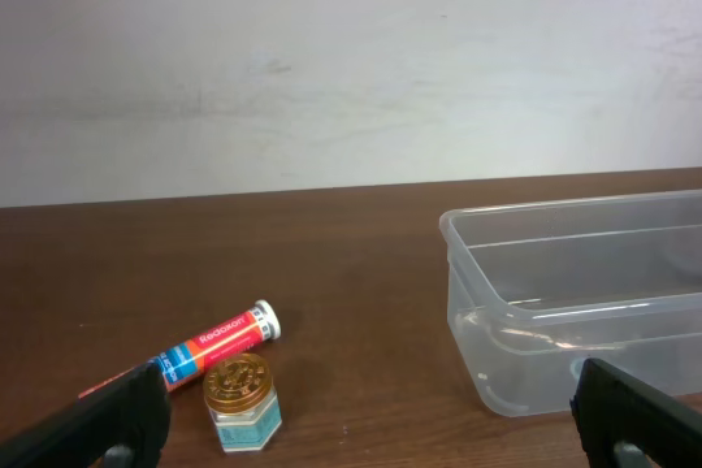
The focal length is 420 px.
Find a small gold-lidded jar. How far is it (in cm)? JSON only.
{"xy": [239, 394], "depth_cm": 24.3}
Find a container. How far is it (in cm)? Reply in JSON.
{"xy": [580, 273], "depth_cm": 37.5}
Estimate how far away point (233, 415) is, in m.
0.243
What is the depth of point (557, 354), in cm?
24.1
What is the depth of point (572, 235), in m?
0.353
